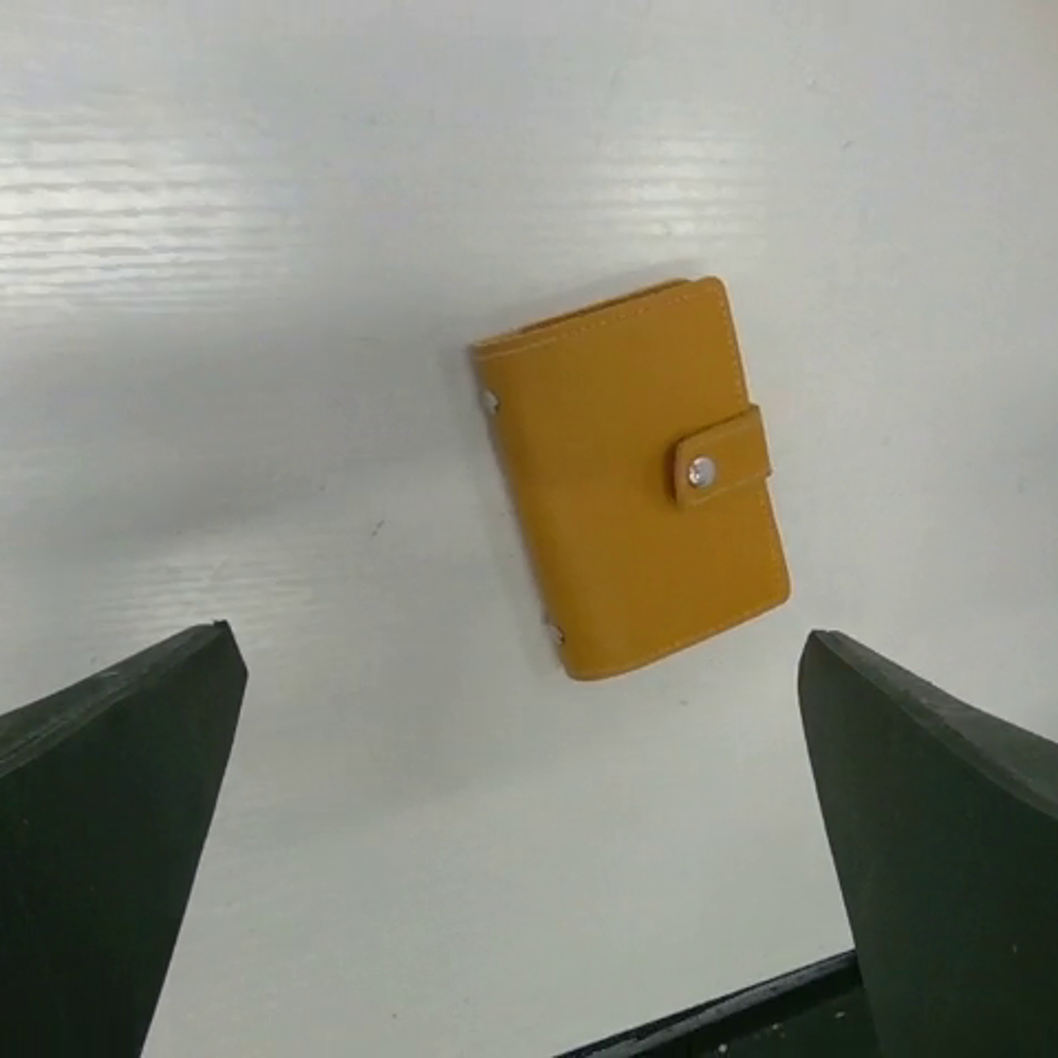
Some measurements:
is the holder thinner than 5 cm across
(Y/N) N
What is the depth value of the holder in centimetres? approximately 27.3 cm
